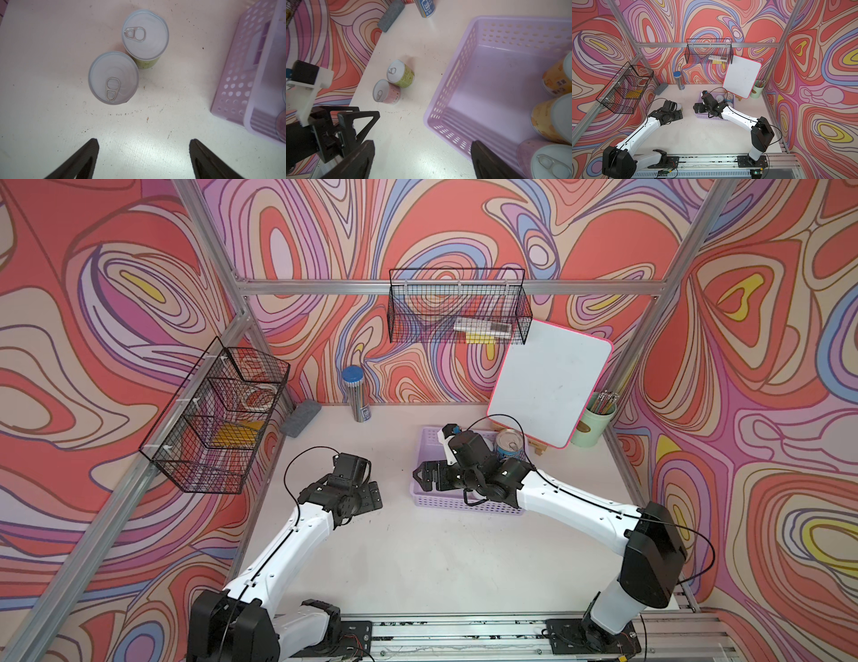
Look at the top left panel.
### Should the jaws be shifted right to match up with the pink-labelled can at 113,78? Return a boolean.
False

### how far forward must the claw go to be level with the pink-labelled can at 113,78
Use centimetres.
7.7 cm in the pointing direction.

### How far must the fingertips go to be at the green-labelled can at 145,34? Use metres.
Estimated at 0.141 m.

